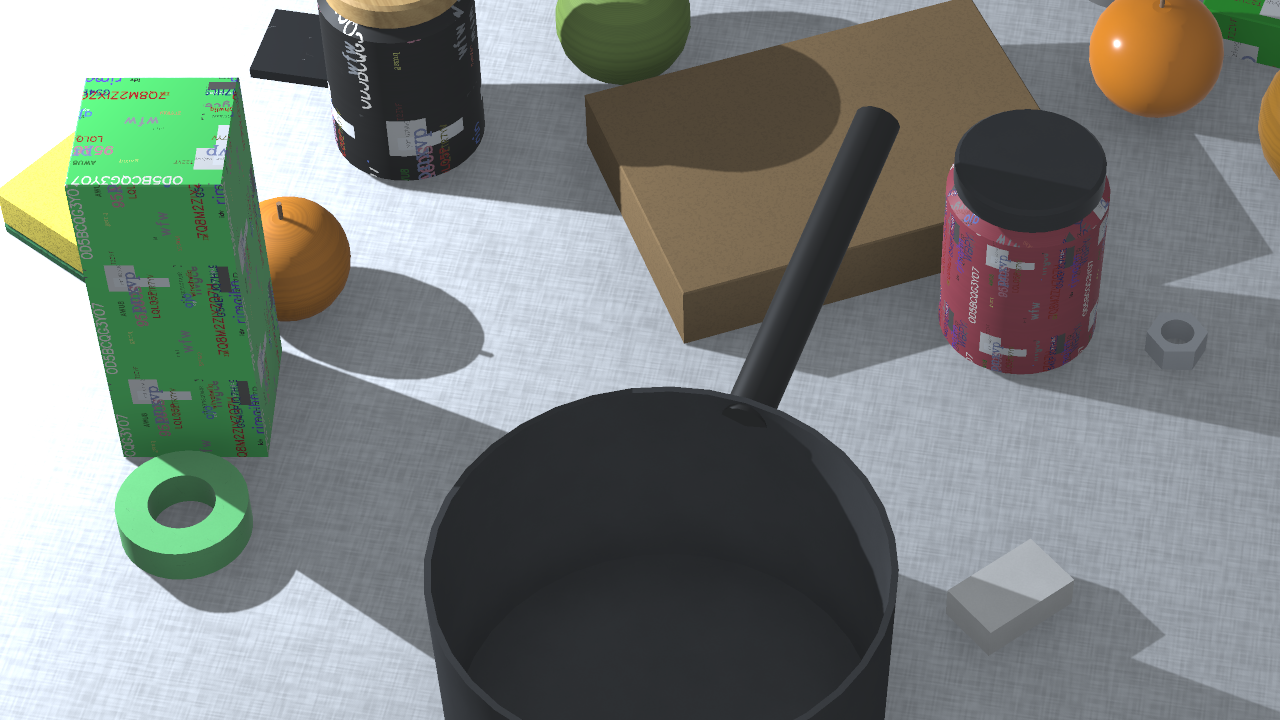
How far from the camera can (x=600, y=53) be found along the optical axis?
1710 millimetres

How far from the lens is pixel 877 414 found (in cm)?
159.2

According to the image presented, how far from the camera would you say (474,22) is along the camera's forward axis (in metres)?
1.661

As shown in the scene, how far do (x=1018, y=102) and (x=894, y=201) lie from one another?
0.315ft

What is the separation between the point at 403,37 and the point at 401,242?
0.111 metres

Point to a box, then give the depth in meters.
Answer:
(772, 145), 1.664 meters

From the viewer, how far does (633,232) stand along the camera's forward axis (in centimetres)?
166.8

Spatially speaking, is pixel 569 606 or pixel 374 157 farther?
pixel 374 157

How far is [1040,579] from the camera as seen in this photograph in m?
1.500

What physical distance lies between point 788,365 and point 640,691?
0.530 feet

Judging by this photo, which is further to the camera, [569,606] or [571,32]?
[571,32]

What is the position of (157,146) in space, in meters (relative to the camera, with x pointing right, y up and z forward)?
(-0.214, 0.095, 1.462)

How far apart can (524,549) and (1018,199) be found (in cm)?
28.0

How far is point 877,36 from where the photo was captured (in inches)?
67.56

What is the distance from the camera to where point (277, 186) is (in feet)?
5.596

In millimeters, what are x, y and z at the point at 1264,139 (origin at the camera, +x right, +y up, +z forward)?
(314, 111, 1656)

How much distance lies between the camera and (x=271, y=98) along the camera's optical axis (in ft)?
5.740

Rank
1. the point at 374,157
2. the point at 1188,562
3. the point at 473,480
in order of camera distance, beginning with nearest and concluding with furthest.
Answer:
the point at 473,480
the point at 1188,562
the point at 374,157
